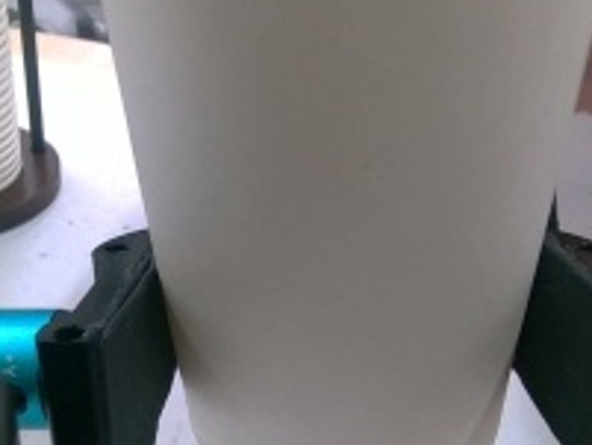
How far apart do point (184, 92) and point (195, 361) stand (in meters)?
0.041

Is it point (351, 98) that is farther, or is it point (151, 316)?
point (151, 316)

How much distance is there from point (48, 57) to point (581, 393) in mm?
492

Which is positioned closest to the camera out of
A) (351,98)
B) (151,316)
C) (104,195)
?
(351,98)

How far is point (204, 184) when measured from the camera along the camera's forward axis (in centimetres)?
7.0

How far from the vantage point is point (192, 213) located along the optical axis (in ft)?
0.243

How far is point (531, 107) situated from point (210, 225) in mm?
37

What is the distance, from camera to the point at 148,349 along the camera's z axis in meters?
0.088

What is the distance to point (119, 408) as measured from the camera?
0.078 meters

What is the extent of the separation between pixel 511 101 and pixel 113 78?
0.453 metres

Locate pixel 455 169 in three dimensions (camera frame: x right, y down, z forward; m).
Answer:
(0.016, -0.005, 0.067)

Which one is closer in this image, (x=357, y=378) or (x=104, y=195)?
(x=357, y=378)

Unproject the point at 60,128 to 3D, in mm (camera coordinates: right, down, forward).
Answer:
(-145, -58, 394)

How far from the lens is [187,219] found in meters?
0.075

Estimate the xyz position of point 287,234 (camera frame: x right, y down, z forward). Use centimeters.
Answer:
(-0.1, 0.1, 7.0)

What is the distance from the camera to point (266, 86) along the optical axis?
0.062 m

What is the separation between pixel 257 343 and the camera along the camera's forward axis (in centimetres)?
8.0

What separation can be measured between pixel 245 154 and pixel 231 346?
0.093ft

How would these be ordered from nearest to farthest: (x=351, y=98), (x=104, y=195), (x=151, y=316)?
(x=351, y=98)
(x=151, y=316)
(x=104, y=195)

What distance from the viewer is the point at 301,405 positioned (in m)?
0.083

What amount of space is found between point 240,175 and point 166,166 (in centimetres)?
1.1

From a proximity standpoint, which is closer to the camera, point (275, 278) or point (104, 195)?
point (275, 278)

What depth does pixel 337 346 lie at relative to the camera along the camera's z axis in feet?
0.253
